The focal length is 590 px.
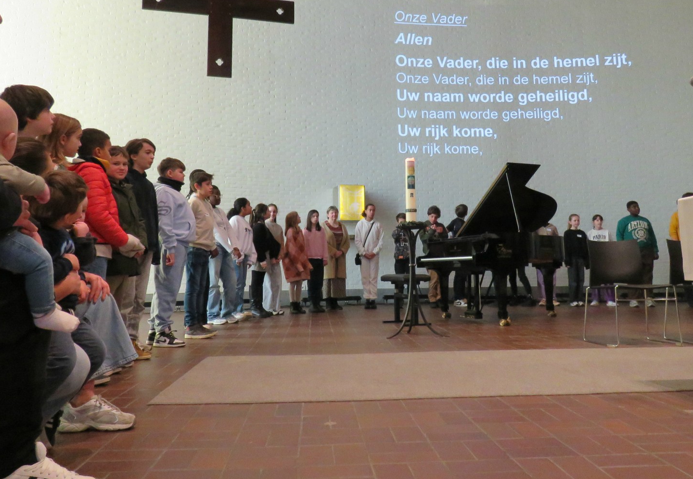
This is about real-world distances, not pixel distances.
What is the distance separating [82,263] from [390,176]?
7.00m

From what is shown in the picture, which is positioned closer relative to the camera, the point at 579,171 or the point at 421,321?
the point at 421,321

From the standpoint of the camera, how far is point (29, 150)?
65.6 inches

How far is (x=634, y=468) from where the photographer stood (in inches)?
65.7

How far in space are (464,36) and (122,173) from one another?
22.3ft

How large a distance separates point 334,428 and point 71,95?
7.54 meters

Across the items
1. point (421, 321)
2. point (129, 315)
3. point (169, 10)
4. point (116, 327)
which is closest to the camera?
point (116, 327)

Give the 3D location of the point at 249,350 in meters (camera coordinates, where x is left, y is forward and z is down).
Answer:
(0.67, 4.15, 0.77)

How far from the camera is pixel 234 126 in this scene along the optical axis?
858 centimetres

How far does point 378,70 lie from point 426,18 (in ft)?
3.62

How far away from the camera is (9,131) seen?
133 centimetres

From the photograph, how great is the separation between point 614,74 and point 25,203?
9296mm

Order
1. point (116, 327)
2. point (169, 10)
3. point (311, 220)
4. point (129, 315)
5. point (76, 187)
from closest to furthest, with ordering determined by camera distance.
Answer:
point (76, 187), point (116, 327), point (129, 315), point (169, 10), point (311, 220)

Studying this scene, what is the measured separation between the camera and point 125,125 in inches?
326

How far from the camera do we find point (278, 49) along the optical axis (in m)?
8.76

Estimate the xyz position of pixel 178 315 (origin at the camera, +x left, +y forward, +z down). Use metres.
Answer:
(2.08, 7.44, 0.94)

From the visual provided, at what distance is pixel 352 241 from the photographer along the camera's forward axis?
8.73 metres

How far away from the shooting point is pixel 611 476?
5.26 ft

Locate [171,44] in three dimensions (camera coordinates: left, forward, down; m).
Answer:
(2.53, 8.42, -2.82)

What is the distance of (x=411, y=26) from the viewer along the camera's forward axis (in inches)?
350

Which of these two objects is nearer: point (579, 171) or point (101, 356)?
point (101, 356)

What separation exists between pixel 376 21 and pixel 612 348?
6.55 meters
